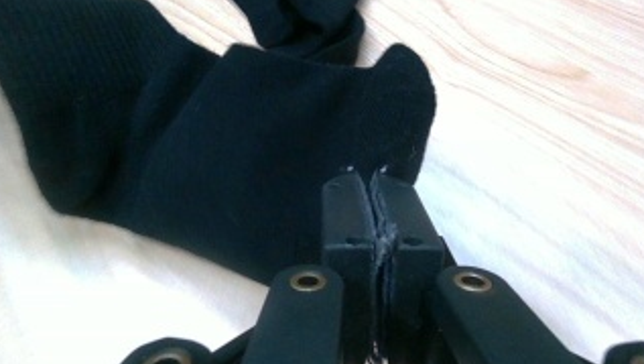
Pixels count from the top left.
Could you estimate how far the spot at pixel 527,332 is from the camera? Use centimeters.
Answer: ~6.0cm
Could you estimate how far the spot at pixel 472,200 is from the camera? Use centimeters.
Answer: ~19.3cm
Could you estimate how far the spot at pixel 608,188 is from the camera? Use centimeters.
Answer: ~18.6cm
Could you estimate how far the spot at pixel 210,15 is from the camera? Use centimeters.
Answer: ~28.9cm
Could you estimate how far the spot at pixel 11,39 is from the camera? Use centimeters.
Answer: ~16.4cm
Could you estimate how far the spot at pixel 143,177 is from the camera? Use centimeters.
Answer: ~18.7cm
